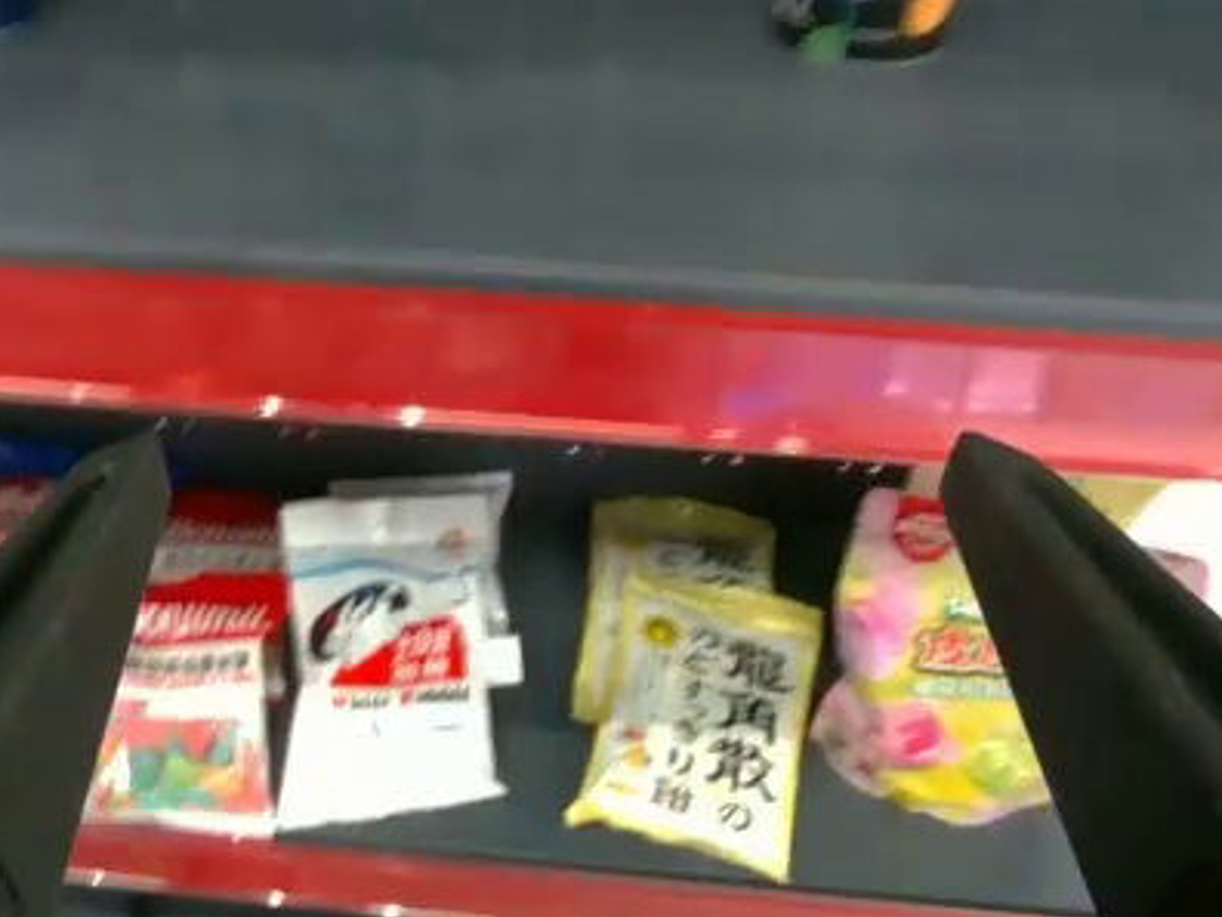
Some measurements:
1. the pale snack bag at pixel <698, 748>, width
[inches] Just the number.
4.6
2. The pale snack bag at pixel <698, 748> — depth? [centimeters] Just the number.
63.6
